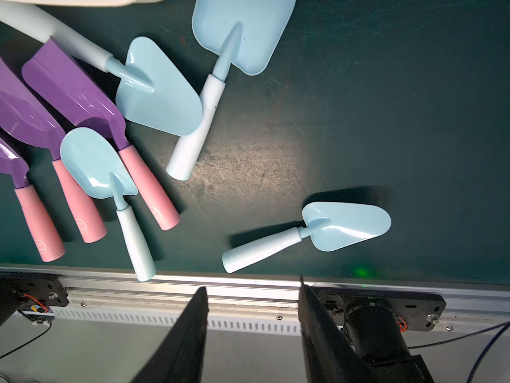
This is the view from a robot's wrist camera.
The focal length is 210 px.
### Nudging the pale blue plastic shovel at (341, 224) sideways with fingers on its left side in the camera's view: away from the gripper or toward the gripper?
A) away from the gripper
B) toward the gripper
A

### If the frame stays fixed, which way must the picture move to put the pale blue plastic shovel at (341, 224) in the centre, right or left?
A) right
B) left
B

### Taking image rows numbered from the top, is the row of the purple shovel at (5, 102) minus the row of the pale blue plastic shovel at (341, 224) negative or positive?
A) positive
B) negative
B

